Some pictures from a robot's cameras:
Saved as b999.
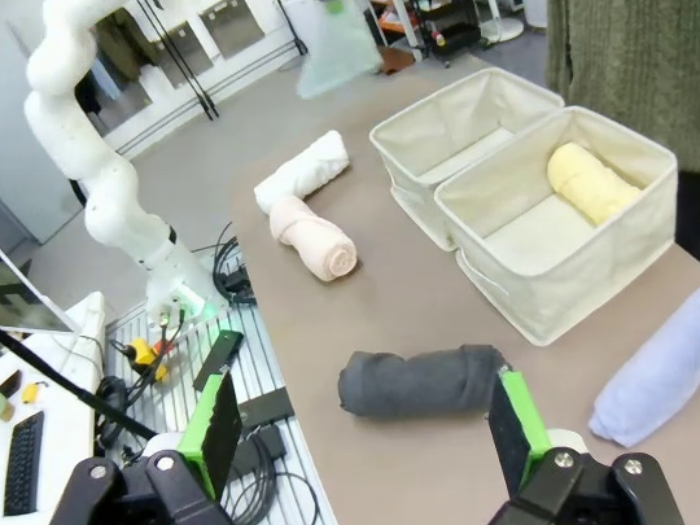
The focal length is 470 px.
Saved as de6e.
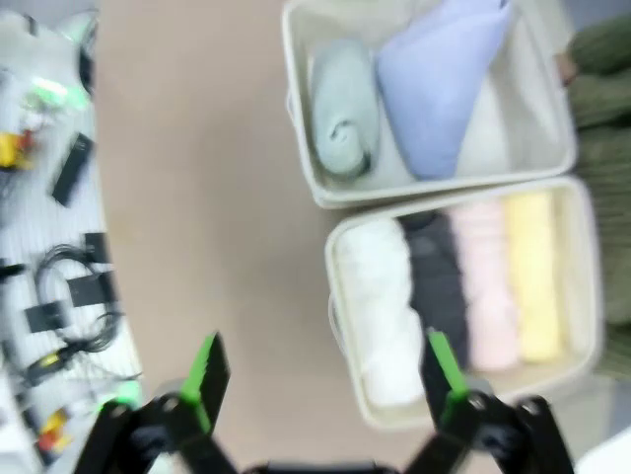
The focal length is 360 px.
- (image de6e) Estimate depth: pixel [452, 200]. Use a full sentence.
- The depth of pixel [452, 200] is 31 cm.
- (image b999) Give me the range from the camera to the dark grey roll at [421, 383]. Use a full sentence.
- The distance from the camera to the dark grey roll at [421, 383] is 52 cm.
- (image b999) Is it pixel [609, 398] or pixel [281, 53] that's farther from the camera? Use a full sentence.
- Looking at pixel [609, 398] and pixel [281, 53], the one further back is pixel [281, 53].
